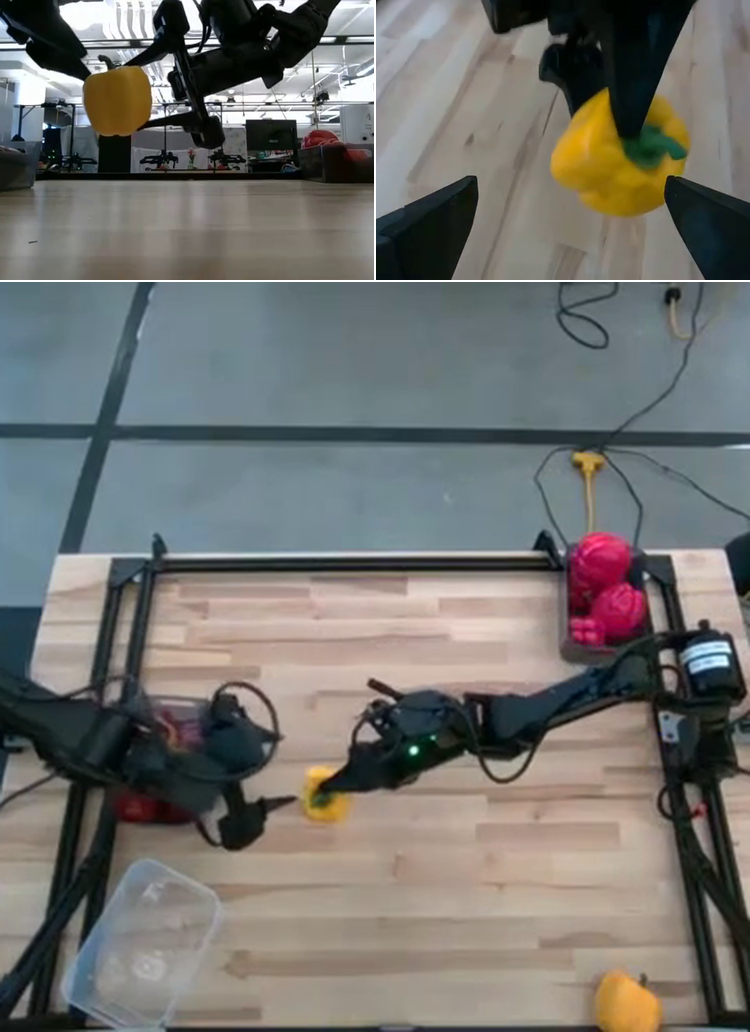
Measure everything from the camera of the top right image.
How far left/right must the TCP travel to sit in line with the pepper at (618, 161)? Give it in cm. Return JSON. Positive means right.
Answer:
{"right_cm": 2.5}
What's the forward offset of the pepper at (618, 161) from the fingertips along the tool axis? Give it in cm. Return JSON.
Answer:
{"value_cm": 2.2}
